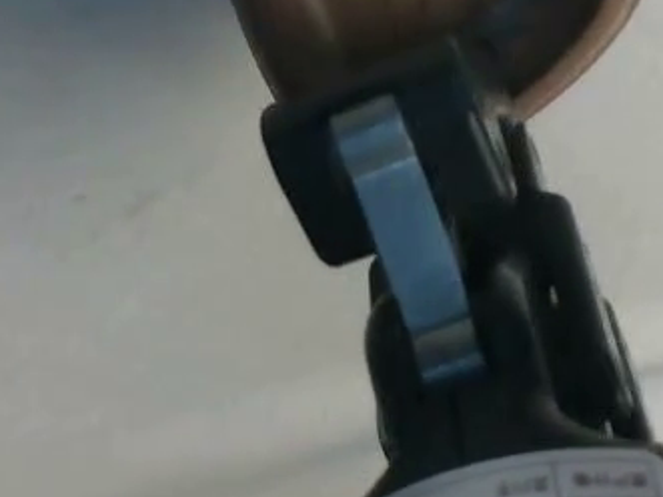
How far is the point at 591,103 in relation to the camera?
1.195ft

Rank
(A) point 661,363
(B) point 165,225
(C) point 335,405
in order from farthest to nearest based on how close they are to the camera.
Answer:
(A) point 661,363
(C) point 335,405
(B) point 165,225

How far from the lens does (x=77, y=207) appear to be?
0.32 metres

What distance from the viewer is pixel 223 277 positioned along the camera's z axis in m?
0.36

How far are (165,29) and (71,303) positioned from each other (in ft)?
0.32

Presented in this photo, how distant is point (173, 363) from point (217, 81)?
116 millimetres

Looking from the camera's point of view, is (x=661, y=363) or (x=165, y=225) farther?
(x=661, y=363)

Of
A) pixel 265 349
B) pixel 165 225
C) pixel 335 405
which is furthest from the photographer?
pixel 335 405

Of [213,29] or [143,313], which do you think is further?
[143,313]

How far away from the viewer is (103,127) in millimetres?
300

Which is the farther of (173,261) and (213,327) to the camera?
(213,327)

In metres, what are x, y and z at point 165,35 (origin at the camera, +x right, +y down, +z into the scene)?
(-0.039, -0.050, 0.285)

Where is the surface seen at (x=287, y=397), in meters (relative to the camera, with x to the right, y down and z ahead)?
(-0.016, 0.053, 0.426)

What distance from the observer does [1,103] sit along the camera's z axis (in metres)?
0.28

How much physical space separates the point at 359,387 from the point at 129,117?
17.3cm

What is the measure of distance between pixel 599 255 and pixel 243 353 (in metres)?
0.13

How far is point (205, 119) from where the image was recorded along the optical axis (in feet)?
1.02

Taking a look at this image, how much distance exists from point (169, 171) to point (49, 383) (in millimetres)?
90

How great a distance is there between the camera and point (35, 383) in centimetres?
36.7

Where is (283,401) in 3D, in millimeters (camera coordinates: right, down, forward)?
(-17, 54, 428)

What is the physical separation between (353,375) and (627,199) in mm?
112

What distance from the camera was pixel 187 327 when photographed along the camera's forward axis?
37.5 cm

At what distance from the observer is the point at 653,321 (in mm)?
482
